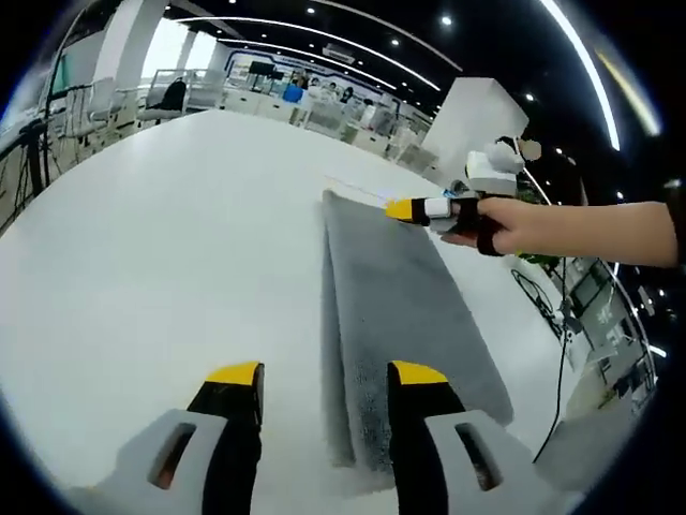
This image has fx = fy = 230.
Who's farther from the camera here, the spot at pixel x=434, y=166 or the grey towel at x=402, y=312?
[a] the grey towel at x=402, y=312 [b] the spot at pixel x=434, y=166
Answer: [b]
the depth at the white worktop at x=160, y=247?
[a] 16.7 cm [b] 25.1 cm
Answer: [a]
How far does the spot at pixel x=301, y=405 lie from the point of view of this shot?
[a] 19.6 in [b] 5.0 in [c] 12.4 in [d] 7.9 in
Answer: [b]
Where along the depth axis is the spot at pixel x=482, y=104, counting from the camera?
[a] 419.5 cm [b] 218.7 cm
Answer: [b]
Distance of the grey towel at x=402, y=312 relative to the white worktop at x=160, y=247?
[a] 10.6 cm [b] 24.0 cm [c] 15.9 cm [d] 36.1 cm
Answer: [b]
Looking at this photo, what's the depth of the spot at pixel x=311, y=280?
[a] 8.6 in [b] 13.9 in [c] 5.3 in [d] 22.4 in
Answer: [a]
